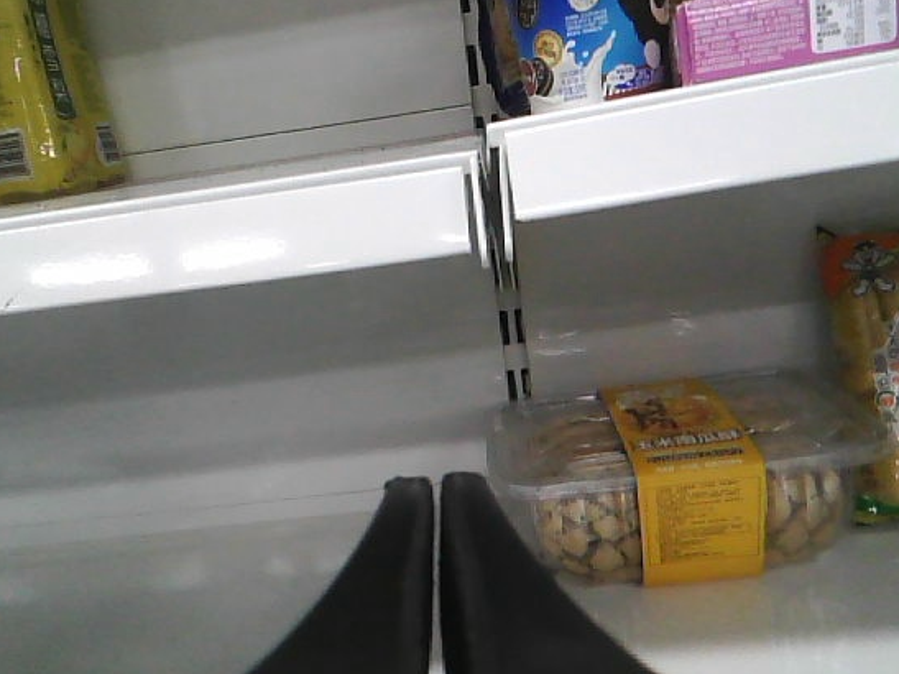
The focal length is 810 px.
sideways offset the yellow label near (697, 464) vs gripper
=> It's 15.7 cm to the right.
From the tips of the fingers, how far forward along the approach axis is the yellow label near (697, 464)?
=> Close to 30.7 cm.
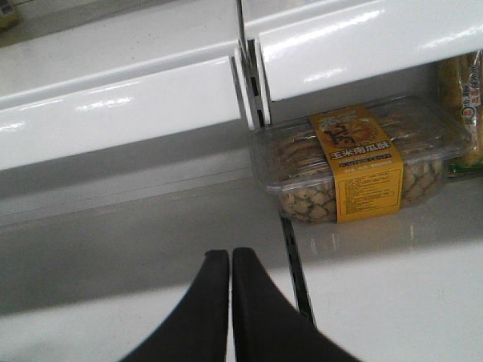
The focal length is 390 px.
sideways offset the yellow label vs gripper
=> It's 15.1 cm to the right.
From the tips of the fingers, how far forward along the approach axis is the yellow label?
=> Close to 30.3 cm.
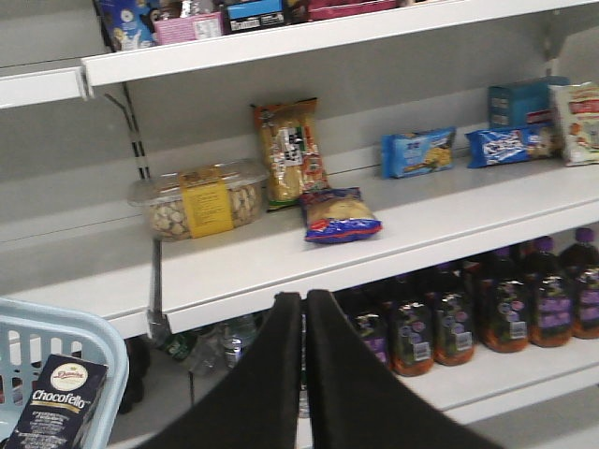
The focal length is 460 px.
sideways offset the basket vs gripper
=> It's 21.8 cm to the left.
From the tips of the fingers, how far forward along the approach axis is the basket?
=> Close to 22.5 cm.
